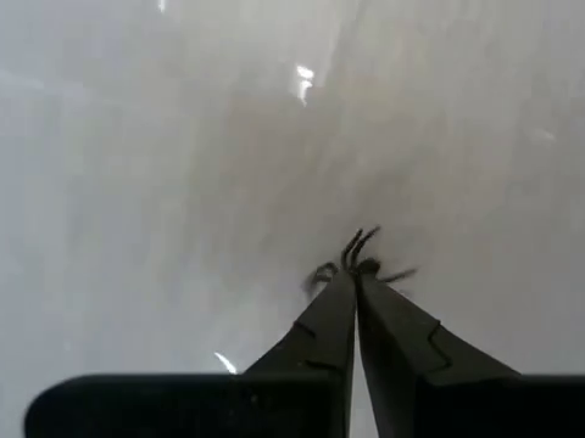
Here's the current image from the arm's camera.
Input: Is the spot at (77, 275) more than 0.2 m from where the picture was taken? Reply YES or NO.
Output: NO
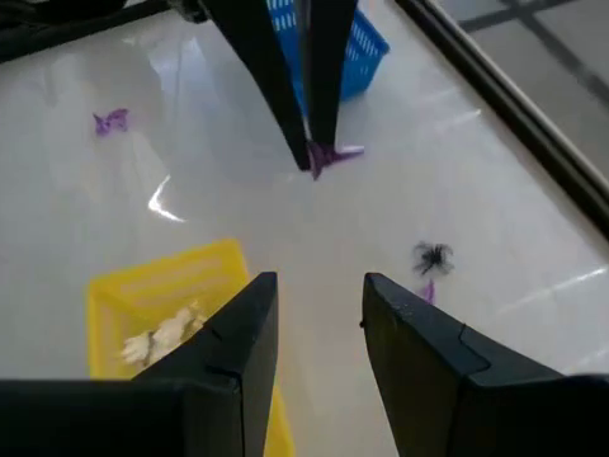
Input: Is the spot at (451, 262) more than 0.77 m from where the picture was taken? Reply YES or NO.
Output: NO
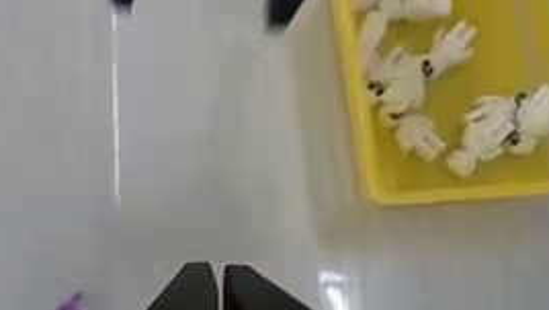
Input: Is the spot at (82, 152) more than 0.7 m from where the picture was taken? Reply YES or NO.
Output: NO
